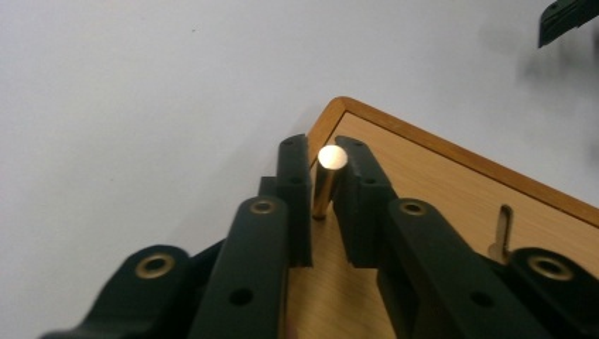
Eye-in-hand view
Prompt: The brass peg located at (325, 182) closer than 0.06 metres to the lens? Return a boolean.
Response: false

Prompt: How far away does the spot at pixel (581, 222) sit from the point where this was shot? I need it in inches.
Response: 4.9 inches

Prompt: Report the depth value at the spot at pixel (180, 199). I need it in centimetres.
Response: 13.4 centimetres

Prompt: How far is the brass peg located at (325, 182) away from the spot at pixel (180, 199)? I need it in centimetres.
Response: 7.2 centimetres

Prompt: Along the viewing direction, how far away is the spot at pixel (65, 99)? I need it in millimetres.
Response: 155 millimetres

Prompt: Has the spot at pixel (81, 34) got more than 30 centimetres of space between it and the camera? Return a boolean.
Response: false

